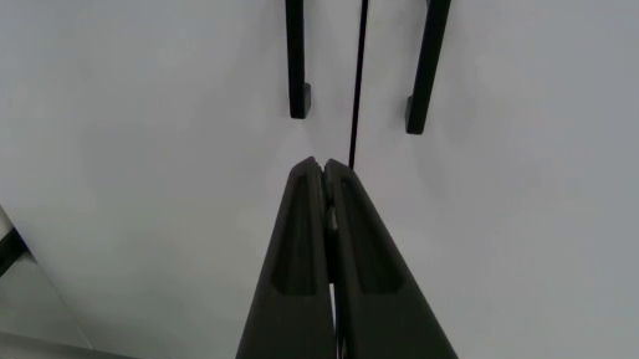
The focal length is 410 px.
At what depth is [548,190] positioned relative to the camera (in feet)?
0.921

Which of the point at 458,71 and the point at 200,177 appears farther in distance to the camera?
the point at 200,177

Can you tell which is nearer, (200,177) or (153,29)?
(153,29)

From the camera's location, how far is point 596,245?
0.307 meters

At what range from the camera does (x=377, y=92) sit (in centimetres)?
25.6

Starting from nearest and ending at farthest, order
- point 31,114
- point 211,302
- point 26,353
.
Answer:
point 31,114
point 211,302
point 26,353

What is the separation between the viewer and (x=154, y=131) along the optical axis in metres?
0.303

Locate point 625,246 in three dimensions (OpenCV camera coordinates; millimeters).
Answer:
(222, 49, 304)

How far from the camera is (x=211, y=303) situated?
18.22 inches

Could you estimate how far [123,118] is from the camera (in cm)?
30.1

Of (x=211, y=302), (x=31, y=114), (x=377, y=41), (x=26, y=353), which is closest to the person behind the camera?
(x=377, y=41)

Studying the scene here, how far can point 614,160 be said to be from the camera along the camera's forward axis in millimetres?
260

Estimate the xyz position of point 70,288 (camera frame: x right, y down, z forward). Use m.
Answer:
(-0.325, 0.143, 0.502)

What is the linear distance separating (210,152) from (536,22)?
225mm

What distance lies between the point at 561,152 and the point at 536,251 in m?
0.094

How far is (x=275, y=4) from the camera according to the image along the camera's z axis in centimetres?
22.8

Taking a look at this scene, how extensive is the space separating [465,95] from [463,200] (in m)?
0.084

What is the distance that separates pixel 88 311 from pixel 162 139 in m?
0.369

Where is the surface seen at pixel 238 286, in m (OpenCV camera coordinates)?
(-0.088, 0.115, 0.428)

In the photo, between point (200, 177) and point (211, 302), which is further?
point (211, 302)

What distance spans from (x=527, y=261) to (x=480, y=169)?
0.340 feet

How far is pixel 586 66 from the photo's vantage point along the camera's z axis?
226 mm

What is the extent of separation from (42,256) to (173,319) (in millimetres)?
175
